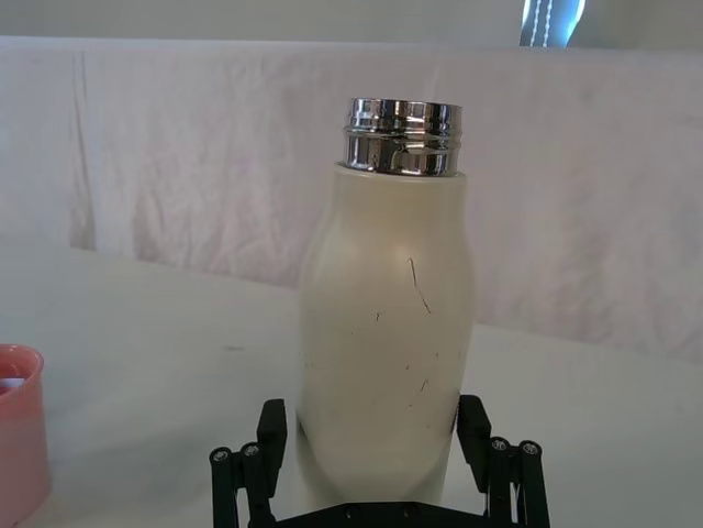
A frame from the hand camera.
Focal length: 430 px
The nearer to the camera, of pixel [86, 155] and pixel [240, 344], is pixel [240, 344].
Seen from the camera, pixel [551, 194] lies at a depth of 501 mm.
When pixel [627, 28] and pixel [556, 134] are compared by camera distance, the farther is pixel [627, 28].
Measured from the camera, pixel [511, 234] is 527 mm away.
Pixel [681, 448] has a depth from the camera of 325 mm.
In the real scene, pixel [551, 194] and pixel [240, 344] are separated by 387 mm, point to point.
